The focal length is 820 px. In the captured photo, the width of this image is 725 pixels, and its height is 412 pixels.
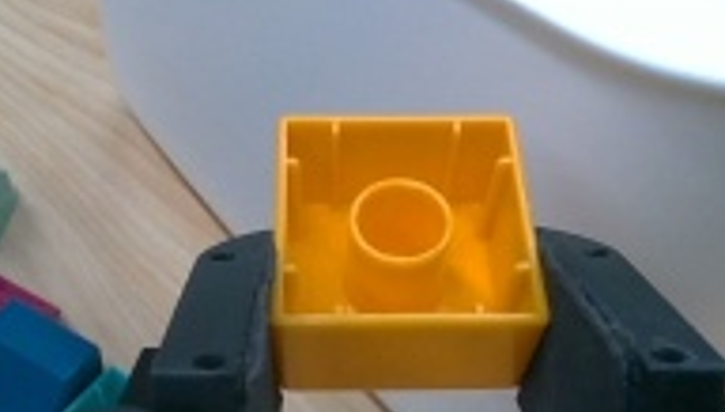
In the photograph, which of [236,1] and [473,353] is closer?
[473,353]

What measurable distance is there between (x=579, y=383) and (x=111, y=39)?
0.830 feet

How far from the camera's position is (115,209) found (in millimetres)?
292

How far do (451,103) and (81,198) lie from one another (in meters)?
0.186

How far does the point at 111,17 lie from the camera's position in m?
0.286

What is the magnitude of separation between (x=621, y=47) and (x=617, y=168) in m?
0.020

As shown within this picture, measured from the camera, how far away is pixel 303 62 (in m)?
0.187

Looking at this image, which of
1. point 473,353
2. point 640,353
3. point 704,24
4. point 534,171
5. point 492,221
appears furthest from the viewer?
point 704,24

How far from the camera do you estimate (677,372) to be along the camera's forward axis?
0.231 feet

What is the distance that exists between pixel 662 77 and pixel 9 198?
23.3 cm

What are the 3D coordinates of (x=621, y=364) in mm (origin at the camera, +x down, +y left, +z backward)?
(14, -23, -74)

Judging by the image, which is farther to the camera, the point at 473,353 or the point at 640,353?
the point at 473,353

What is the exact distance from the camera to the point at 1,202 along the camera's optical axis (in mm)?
277

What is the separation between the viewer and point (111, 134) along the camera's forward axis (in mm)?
322

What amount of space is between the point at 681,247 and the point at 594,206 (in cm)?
1.6

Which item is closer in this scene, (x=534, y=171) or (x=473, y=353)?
(x=473, y=353)

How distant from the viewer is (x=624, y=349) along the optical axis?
75 millimetres

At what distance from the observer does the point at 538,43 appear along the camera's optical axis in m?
0.129

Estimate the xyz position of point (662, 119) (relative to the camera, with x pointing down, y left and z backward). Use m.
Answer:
(-0.013, -0.044, -0.123)

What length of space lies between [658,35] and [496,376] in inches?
9.82

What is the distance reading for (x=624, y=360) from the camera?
7.4 centimetres

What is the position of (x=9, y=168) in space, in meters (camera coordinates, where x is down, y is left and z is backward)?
(-0.014, 0.132, -0.302)

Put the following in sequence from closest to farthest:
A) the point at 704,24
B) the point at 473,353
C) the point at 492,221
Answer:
the point at 473,353
the point at 492,221
the point at 704,24
